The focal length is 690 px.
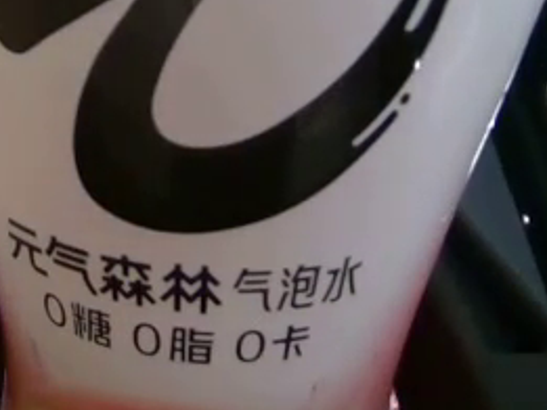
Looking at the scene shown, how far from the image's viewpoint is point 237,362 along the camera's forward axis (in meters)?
0.07

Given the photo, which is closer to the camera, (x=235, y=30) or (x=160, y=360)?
(x=235, y=30)

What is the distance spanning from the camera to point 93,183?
6.1 cm

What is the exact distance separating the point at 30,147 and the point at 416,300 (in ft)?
0.17

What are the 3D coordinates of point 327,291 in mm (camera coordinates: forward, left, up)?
(72, -5, -9)

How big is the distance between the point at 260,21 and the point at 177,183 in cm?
1.6

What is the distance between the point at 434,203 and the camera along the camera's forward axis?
74 mm

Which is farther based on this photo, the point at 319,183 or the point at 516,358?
the point at 516,358

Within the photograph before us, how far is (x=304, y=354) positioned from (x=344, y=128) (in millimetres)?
28

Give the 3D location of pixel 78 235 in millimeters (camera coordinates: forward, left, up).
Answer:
(65, 19, -3)

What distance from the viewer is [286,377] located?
0.08 metres

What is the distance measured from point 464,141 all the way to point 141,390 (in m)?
0.04

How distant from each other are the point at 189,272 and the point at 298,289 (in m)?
0.01

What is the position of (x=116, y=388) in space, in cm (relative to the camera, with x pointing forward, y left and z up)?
(7.7, 1.8, -2.1)

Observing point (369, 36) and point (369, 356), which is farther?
point (369, 356)

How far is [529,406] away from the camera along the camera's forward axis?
0.260 feet

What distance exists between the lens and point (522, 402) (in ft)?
0.26

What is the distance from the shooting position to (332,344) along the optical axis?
0.08m

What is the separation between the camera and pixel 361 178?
0.06 m

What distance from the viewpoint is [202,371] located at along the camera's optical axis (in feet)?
0.24
